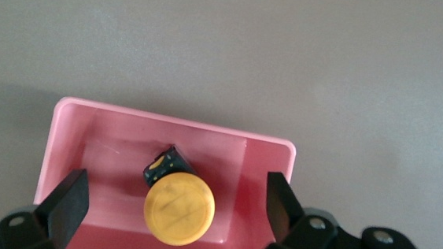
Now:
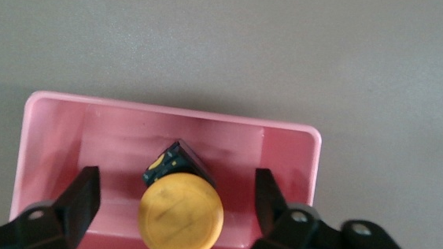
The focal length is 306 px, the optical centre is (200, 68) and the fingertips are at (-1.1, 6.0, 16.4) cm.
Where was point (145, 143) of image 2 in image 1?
[142, 146]
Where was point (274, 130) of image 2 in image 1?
[256, 141]
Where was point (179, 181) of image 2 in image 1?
[181, 179]
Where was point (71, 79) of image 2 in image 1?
[80, 85]
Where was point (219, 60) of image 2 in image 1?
[212, 77]
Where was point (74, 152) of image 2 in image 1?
[80, 151]
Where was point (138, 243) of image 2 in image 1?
[131, 234]
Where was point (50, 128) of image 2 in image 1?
[69, 128]
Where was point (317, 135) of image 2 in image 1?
[293, 148]
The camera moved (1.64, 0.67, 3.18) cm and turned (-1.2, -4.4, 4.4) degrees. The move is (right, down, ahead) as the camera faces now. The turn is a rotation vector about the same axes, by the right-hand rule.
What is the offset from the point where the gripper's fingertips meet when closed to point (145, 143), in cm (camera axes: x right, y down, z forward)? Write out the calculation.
Match in image 1: (142, 146)
Lens distortion: small
Without the rotation = (142, 146) rotated by (1.2, 4.4, -4.4) degrees = (172, 142)
Shift in x = 172 − 145 = 27 px
Pixels from centre = 172 − 200 = -28 px
Depth = (focal length × move right − pixels from centre × move ahead) / shift = (306 × 1.64 − (-28) × 3.18) / 27 = (501.84 − (-89.04)) / 27 = 590.88 / 27 = 21.9 cm
Right of the camera = (x − centre x) × depth / focal length = (145 − 200) × 21.9 / 306 = -3.9 cm
Down from the camera = (y − centre y) × depth / focal length = (143 − 68) × 21.9 / 306 = 5.4 cm
From the fingertips = (right, down, depth) − fingertips = (-3.9, 5.4, 21.9) − (-1.1, 6.0, 16.4) = (-2.8, -0.6, 5.5) cm
Would closing now pinch that exact spot? no
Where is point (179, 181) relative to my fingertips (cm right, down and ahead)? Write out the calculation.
Match in image 1: (181, 179)
Lens distortion: small
Without the rotation = (181, 179) rotated by (1.2, 4.4, -4.4) degrees = (213, 172)
Shift in x = 213 − 179 = 34 px
Pixels from centre = 213 − 200 = 13 px
Depth = (focal length × move right − pixels from centre × move ahead) / shift = (306 × 1.64 − 13 × 3.18) / 34 = (501.84 − 41.34) / 34 = 460.5 / 34 = 13.5 cm
Right of the camera = (x − centre x) × depth / focal length = (179 − 200) × 13.5 / 306 = -0.9 cm
Down from the camera = (y − centre y) × depth / focal length = (181 − 68) × 13.5 / 306 = 5.0 cm
From the fingertips = (right, down, depth) − fingertips = (-0.9, 5.0, 13.5) − (-1.1, 6.0, 16.4) = (0.2, -1.0, -2.9) cm
Would closing now pinch that exact spot? maybe
